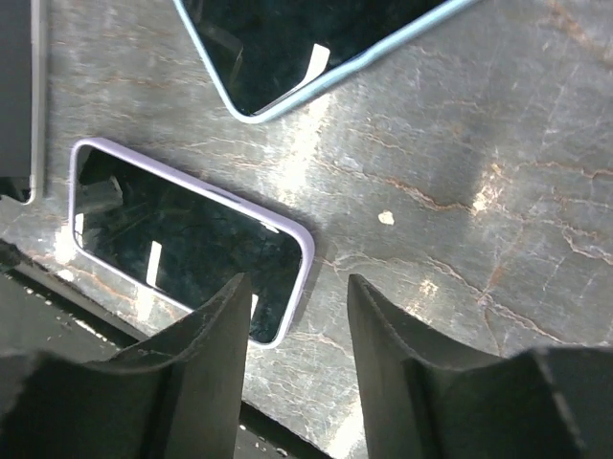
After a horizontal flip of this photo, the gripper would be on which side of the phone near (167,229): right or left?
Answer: left
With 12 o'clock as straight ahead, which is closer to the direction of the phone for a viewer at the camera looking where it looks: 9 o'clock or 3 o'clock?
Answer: 9 o'clock
